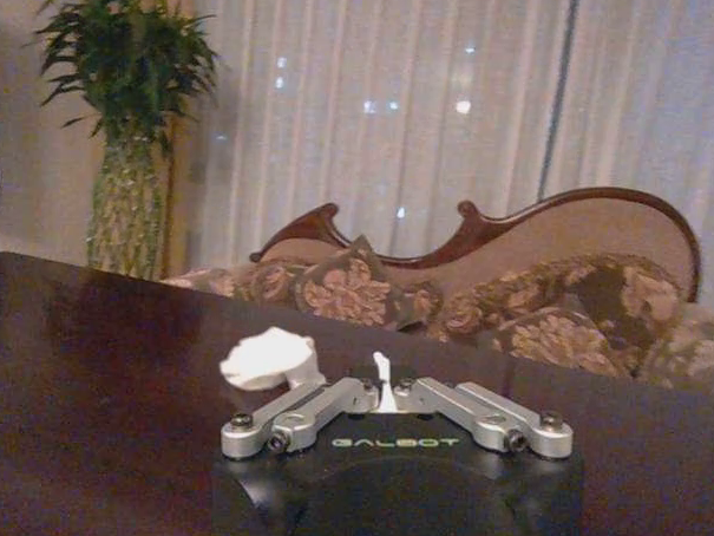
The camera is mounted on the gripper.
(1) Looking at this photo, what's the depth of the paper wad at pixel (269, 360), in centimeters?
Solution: 40.0 cm
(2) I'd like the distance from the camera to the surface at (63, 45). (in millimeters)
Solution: 1935 mm
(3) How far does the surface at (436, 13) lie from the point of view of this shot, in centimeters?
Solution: 231.8 cm
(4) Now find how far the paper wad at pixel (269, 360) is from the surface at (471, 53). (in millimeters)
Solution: 2312 mm
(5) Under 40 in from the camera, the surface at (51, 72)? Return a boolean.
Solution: False
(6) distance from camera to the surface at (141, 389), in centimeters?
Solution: 38.7 cm
